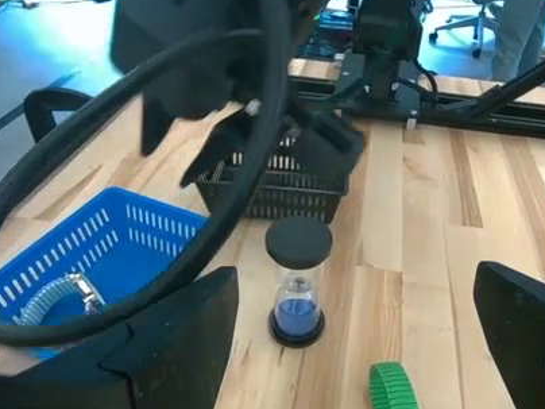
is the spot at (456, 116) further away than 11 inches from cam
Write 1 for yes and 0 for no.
1
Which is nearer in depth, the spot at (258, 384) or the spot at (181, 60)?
spot at (181, 60)
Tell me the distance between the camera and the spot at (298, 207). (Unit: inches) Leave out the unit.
17.3
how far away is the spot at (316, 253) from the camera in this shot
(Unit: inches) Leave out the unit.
11.3
